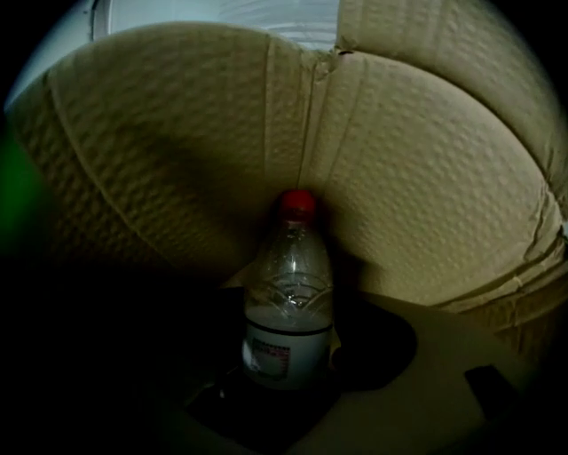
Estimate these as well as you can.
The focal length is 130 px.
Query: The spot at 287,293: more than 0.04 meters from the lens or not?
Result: Yep
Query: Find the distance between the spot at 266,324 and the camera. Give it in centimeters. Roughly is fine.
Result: About 7 centimeters
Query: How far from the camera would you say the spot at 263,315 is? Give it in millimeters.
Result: About 79 millimeters
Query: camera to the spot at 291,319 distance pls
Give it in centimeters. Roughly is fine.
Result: About 8 centimeters
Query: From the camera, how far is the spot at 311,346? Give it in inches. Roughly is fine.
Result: About 3 inches
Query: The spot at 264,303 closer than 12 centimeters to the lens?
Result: Yep
